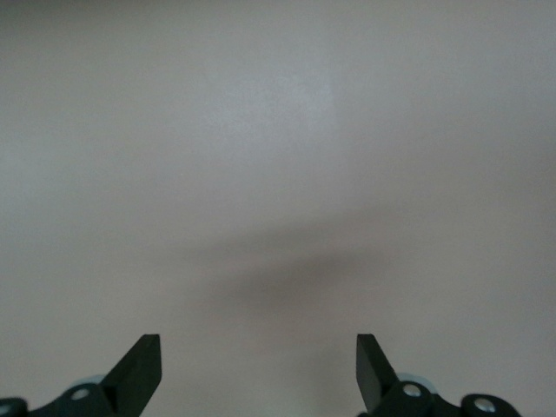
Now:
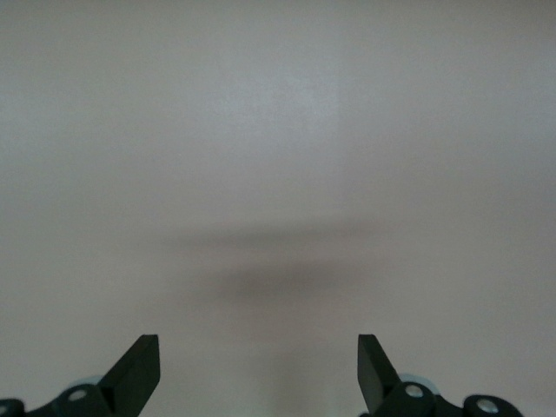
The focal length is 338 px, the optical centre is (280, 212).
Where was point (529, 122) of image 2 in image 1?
[537, 79]
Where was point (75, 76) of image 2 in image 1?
[65, 113]
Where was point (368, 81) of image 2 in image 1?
[360, 66]
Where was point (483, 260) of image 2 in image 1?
[511, 231]
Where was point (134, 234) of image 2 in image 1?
[148, 261]
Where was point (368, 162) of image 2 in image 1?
[374, 149]
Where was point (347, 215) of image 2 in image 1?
[361, 207]
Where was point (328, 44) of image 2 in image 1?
[313, 36]
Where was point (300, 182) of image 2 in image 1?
[307, 181]
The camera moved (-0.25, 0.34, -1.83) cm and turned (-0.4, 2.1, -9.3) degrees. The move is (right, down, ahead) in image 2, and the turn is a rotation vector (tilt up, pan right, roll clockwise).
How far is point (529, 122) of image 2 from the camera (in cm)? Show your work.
Same point in image 1: (537, 79)
Lens distortion: small
Without the rotation = (537, 79) rotated by (0.4, -2.1, 9.3) degrees = (536, 121)
Parallax in x = 536 - 529 = 7 px, too small to triangulate
Estimated depth: about 56.8 cm
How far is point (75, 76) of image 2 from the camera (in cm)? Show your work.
Same point in image 1: (65, 113)
Lens distortion: small
Without the rotation = (65, 113) rotated by (0.4, -2.1, 9.3) degrees = (66, 73)
Parallax in x = 66 - 75 = -9 px, too small to triangulate
Estimated depth: about 55.0 cm
